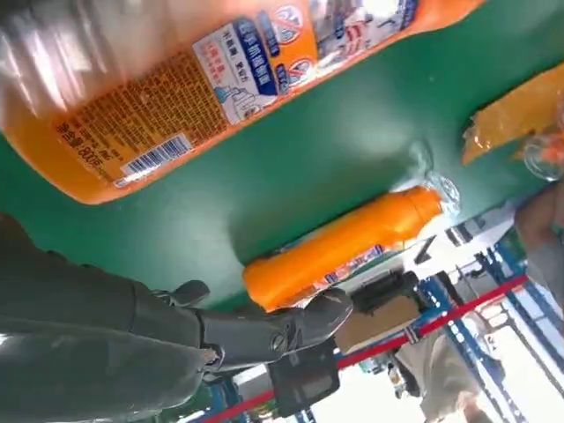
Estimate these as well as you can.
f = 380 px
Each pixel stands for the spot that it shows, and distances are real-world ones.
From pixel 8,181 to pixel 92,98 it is 128mm.
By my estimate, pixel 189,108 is 152mm from the camera.
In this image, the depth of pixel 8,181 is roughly 215mm.
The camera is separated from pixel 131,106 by 140mm.
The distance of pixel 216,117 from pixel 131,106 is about 35mm.
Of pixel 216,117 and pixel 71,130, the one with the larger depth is pixel 216,117.
